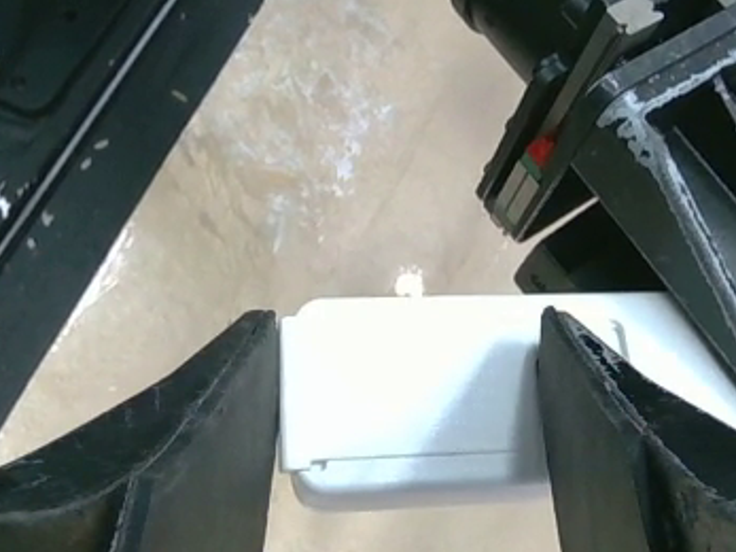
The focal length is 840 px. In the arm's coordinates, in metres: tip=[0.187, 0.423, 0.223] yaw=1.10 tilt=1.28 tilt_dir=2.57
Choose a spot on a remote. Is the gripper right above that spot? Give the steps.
Remote: pixel (427, 398)
Where the gripper would land: (414, 329)
Gap right in the picture ~ 0.002 m
Gap up in the picture ~ -0.013 m
Picture right, in the arm's axes = (cos(yaw), sin(yaw)) = (cos(1.10), sin(1.10)) = (0.454, 0.891)
Picture up, in the arm's axes = (-sin(yaw), cos(yaw)) = (-0.891, 0.454)
Move = gap right * picture right + gap up * picture up = 0.002 * (0.454, 0.891) + (-0.013) * (-0.891, 0.454) = (0.012, -0.004) m
Target = tip + move = (0.187, 0.423) + (0.012, -0.004) = (0.199, 0.419) m
Distance to move = sqrt(0.012**2 + (-0.004)**2) = 0.013 m
Lined up (within 0.02 m)? 0.013 < 0.02, so yes
